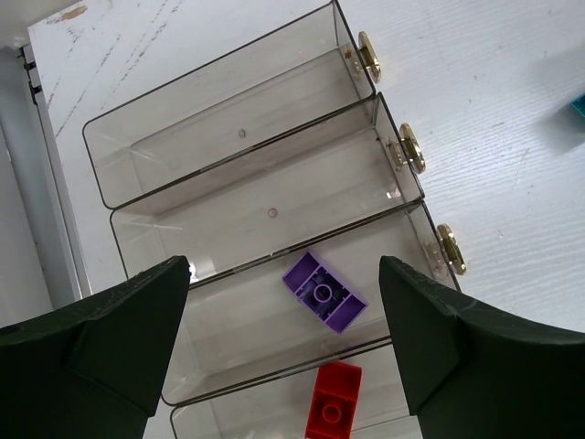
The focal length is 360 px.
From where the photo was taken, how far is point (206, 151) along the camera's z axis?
0.334 metres

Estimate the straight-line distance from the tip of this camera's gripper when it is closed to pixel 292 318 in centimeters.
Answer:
17.2

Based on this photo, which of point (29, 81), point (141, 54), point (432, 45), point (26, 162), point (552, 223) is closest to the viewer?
point (552, 223)

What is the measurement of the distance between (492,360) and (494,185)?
261 mm

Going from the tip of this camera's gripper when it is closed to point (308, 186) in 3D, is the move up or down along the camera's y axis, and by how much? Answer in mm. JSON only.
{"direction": "up", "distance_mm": 50}

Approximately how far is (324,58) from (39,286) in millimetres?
403

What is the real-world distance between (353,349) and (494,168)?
0.183m

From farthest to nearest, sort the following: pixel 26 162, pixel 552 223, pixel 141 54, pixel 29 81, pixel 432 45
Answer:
pixel 26 162
pixel 29 81
pixel 141 54
pixel 432 45
pixel 552 223

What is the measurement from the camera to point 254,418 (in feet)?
1.019

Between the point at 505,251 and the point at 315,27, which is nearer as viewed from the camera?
the point at 505,251

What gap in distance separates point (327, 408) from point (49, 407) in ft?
0.746

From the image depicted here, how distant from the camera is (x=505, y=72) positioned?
0.289 m

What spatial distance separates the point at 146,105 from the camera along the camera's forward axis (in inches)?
13.20

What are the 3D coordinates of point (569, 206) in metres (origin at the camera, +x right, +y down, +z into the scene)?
(0.213, -0.014, 0.275)

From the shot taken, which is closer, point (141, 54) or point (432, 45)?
point (432, 45)

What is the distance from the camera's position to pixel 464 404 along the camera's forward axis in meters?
0.075

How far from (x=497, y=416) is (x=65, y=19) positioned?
48.4 cm

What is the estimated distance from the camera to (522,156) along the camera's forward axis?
28.3cm

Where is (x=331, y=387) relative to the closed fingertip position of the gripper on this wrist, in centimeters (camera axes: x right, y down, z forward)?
(3.2, 10.2, 11.0)

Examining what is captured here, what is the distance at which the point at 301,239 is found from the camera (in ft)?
1.024

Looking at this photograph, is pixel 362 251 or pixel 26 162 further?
pixel 26 162

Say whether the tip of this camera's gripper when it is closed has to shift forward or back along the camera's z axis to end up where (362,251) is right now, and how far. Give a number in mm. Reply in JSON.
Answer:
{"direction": "forward", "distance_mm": 152}

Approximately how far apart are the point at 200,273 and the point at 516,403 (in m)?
0.295

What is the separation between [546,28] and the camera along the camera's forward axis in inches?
11.24

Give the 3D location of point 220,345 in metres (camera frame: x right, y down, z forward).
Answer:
(-0.067, 0.108, 0.320)

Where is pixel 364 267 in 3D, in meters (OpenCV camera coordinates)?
(0.058, 0.036, 0.300)

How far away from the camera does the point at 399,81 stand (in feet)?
1.000
